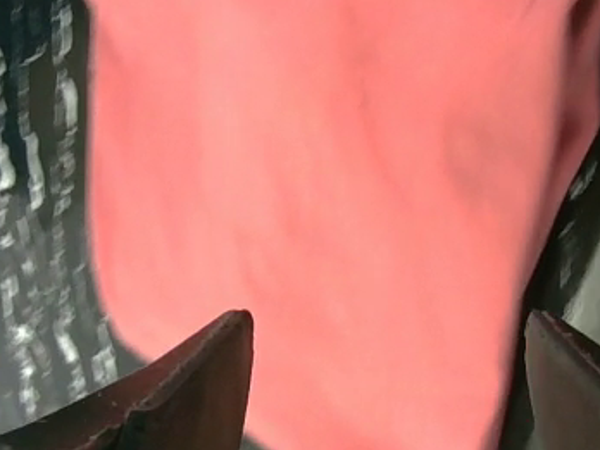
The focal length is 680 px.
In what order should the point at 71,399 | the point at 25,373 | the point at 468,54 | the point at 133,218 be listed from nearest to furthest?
the point at 468,54 → the point at 133,218 → the point at 71,399 → the point at 25,373

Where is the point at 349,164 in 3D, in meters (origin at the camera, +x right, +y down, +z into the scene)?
(0.016, -0.020, 0.221)

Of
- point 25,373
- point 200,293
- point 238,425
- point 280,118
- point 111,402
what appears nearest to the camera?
point 111,402

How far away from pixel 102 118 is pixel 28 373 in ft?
1.115

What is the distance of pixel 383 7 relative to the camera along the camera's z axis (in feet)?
0.643

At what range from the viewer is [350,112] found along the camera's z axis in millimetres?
214

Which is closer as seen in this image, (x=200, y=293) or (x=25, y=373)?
(x=200, y=293)

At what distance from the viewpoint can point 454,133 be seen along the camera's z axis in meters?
0.187

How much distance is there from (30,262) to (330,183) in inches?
14.52

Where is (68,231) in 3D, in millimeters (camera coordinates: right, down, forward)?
(-151, 5, 469)

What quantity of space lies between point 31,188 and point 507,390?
38.9cm

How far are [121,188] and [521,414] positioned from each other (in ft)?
0.678

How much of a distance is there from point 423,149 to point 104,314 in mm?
318

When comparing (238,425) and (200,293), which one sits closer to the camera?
(238,425)

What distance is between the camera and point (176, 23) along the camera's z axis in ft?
0.889

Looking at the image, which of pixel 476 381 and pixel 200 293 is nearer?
pixel 476 381

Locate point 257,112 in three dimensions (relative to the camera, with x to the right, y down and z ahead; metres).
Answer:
(-0.015, -0.040, 0.248)

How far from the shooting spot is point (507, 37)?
0.547 feet

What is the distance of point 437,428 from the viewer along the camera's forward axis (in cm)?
23.2

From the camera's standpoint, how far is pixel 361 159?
8.53 inches

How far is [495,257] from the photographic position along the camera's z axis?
0.190m

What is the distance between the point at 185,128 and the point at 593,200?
6.49 inches

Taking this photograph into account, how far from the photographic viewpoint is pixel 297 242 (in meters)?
0.251
